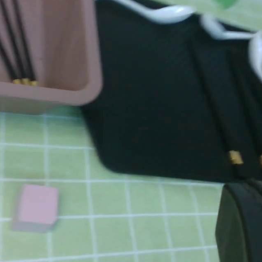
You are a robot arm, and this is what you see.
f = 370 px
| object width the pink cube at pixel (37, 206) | 3.8 centimetres |
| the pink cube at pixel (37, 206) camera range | 33.9 centimetres |
